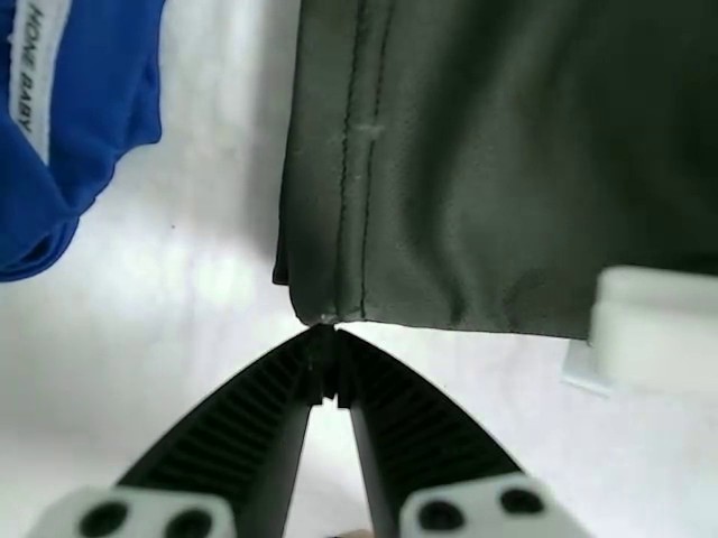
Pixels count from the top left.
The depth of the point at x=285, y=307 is 0.154 m.
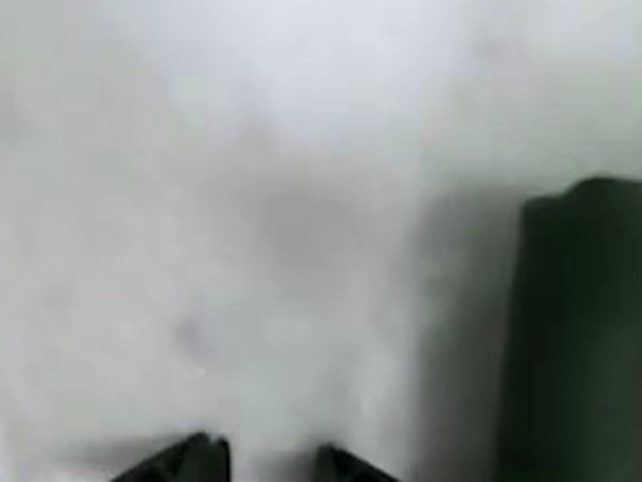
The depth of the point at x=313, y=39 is 0.097 m.
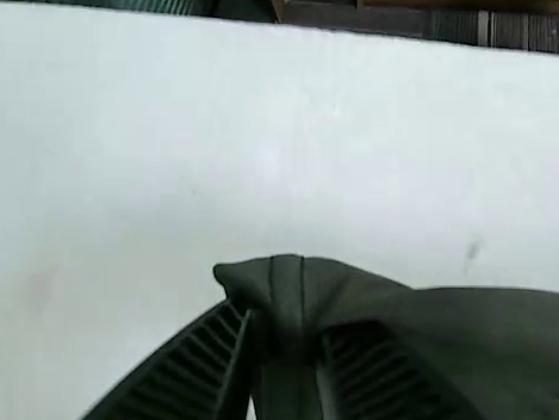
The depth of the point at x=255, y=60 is 0.294 m.
